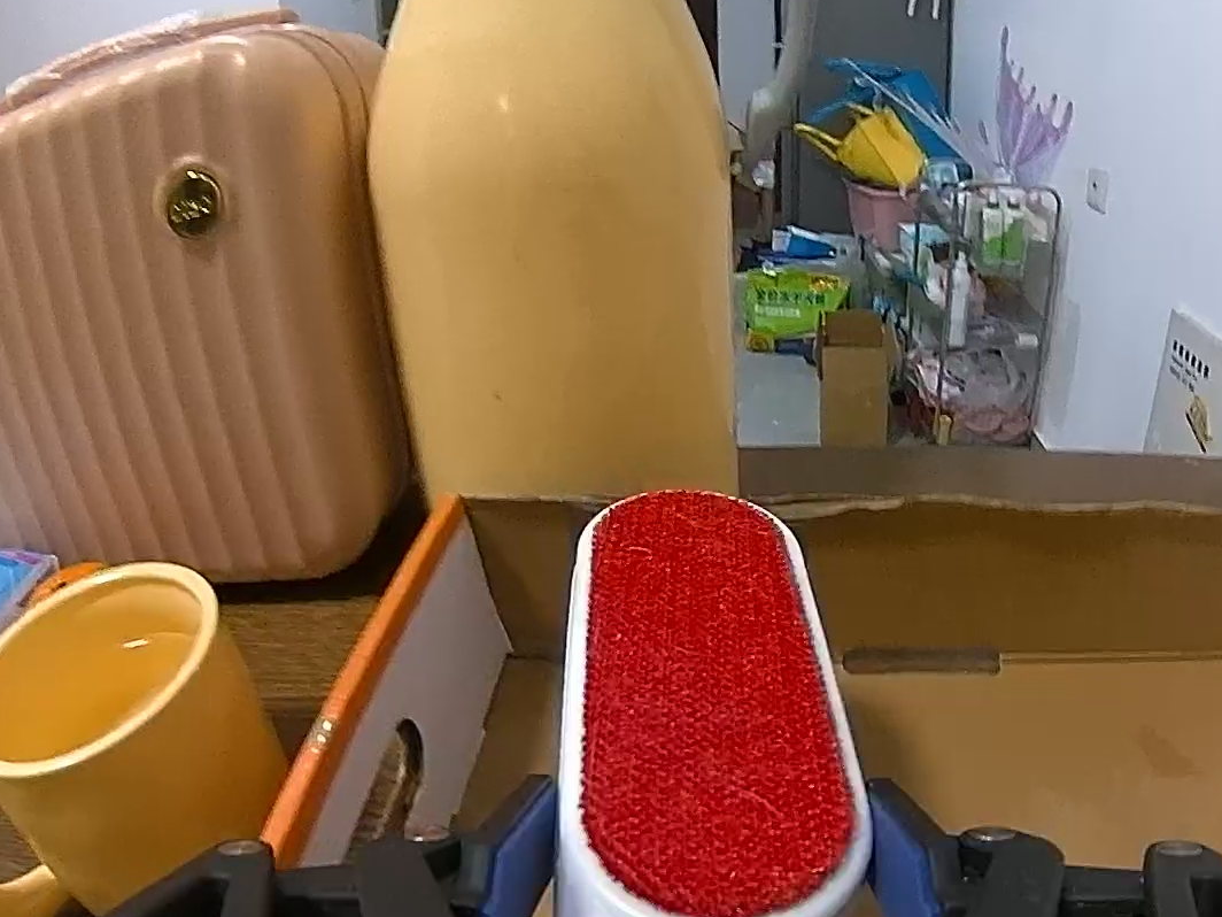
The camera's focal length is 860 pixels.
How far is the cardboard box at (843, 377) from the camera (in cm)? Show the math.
True size ~ 16.4 cm
Edges: (819, 377), (889, 377)
Apparent size = 889 - 819 = 70 px
Distance = focal length * true size / apparent size = 860 * 16.4 / 70 = 201.5 cm
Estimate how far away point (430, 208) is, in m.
0.259
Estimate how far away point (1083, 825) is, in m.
0.242
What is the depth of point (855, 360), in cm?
191.6
